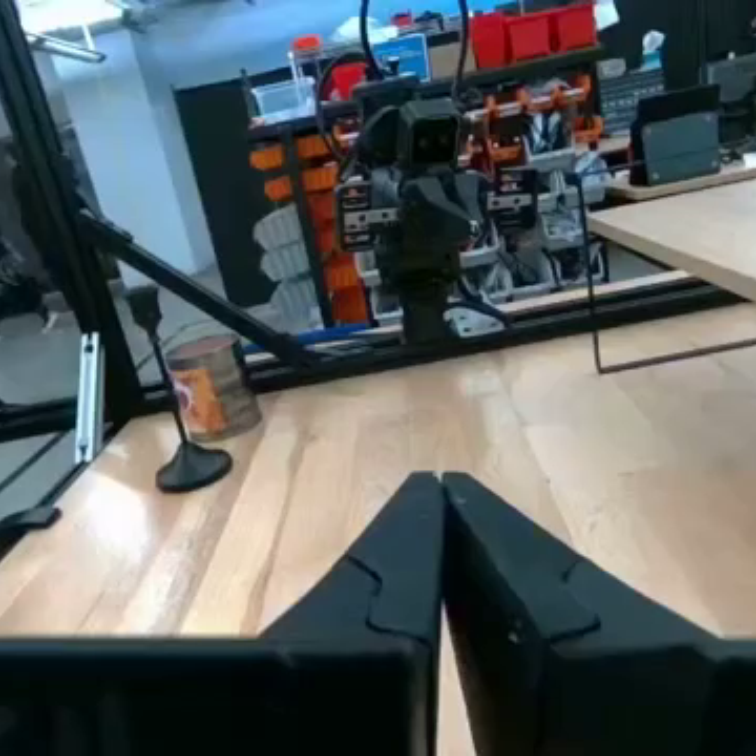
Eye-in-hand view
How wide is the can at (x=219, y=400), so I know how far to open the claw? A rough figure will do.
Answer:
~0.07 m
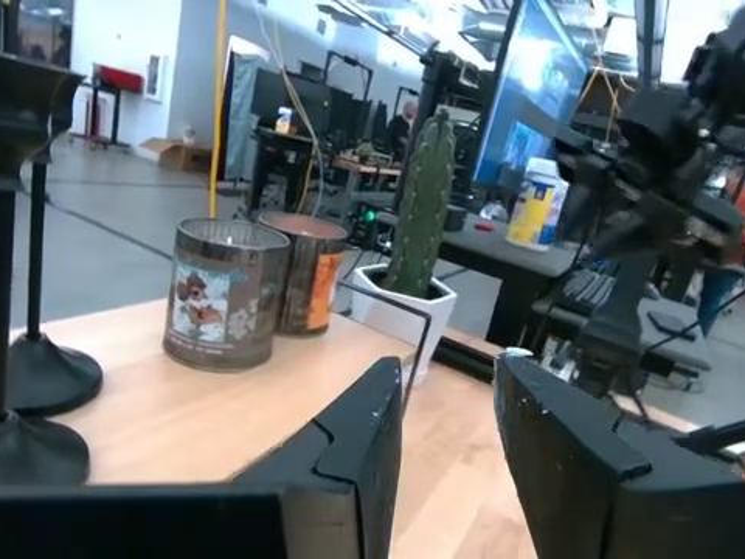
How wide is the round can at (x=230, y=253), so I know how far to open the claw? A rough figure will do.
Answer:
~0.07 m
